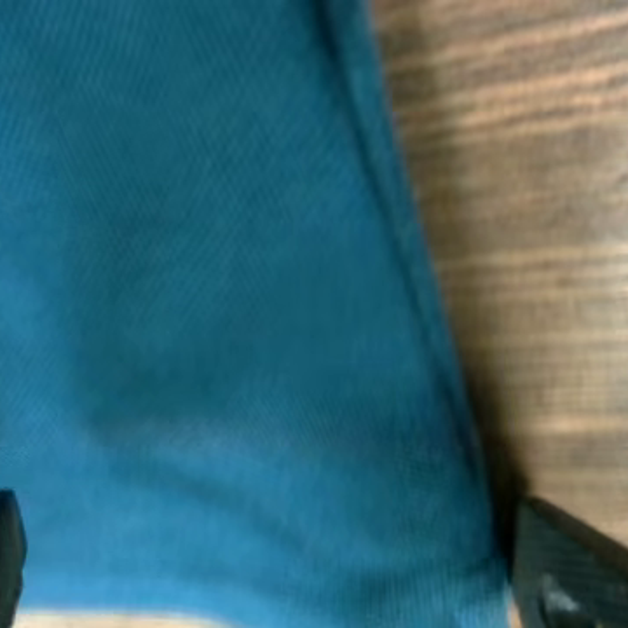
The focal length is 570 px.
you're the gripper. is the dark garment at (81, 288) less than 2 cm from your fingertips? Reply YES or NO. NO
